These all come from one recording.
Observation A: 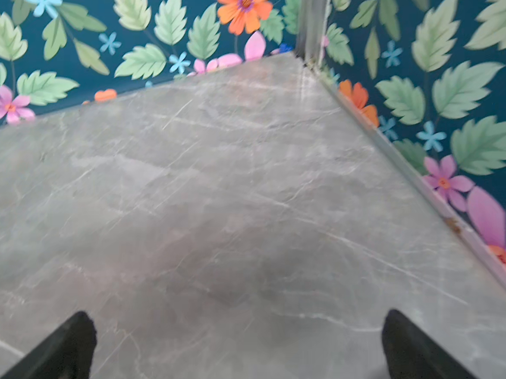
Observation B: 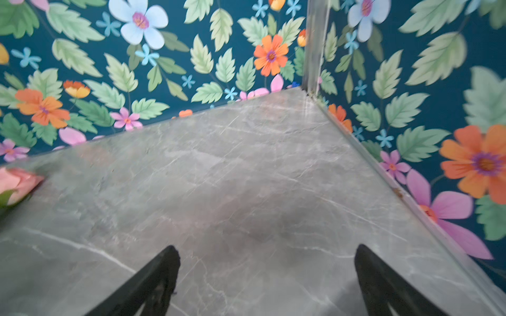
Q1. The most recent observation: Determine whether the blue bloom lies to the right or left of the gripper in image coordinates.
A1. Left.

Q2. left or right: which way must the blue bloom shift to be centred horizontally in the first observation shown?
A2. Right.

